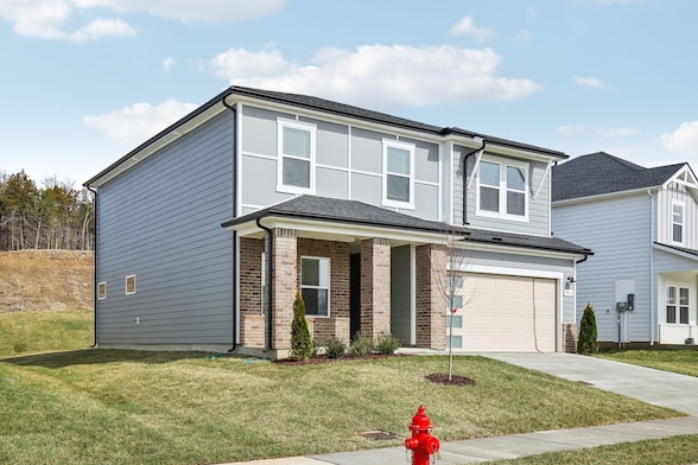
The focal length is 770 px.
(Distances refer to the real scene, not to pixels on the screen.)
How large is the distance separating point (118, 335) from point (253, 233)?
10.4m

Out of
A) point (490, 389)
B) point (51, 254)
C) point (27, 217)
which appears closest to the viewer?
point (490, 389)

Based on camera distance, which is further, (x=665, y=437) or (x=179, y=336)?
(x=179, y=336)

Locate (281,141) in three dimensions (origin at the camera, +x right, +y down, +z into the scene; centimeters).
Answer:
(-163, -220, 1866)

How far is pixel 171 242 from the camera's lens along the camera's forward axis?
853 inches

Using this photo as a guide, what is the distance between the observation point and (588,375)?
17375mm

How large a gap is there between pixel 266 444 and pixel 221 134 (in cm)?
1056

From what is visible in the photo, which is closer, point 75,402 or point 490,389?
point 75,402

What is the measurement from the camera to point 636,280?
96.2 feet

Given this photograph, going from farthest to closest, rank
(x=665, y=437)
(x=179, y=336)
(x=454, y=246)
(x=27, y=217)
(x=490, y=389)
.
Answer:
(x=27, y=217)
(x=179, y=336)
(x=454, y=246)
(x=490, y=389)
(x=665, y=437)

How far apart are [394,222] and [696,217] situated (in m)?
18.6

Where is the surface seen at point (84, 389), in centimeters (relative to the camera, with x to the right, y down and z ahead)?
(-485, 289, 1412)

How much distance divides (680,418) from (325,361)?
670cm

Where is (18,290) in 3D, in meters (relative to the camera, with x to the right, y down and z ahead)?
(-19.59, 3.41, 45.53)

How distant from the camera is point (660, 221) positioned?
2921 cm

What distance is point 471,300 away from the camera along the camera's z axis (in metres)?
21.1

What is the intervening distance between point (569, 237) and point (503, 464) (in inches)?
937

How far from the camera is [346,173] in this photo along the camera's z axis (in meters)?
19.8

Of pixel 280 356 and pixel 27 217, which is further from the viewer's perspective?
pixel 27 217

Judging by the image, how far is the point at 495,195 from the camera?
913 inches

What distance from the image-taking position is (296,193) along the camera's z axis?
740 inches

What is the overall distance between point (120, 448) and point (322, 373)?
5.51 meters

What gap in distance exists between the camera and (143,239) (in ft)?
78.1
